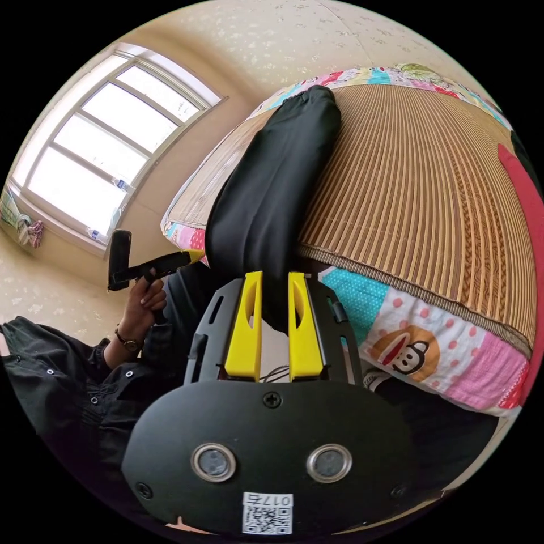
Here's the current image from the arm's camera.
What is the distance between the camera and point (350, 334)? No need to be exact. 3 inches
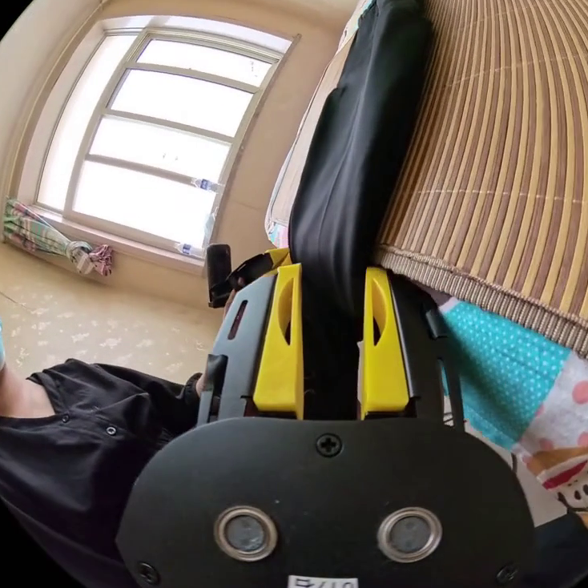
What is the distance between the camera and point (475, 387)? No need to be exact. 3 inches
